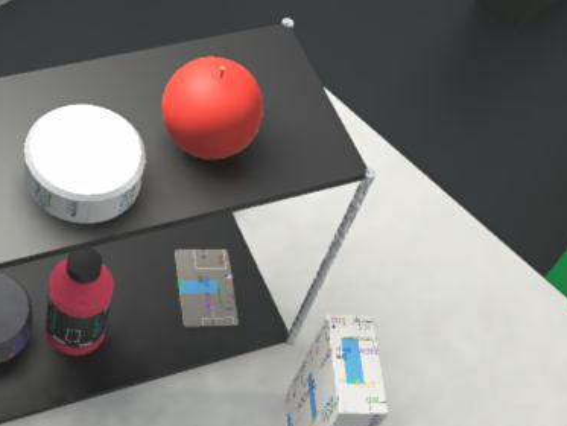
The Euclidean distance from the can seen at (84, 163) to the point at (380, 291) measures 457 mm.
The estimated depth of the point at (236, 236) from the camera is 1154 mm.
From the look of it, the can seen at (84, 163) is 792 mm from the camera.
Measured from the camera, the closer of the point at (301, 117) and the point at (471, 385) is the point at (301, 117).
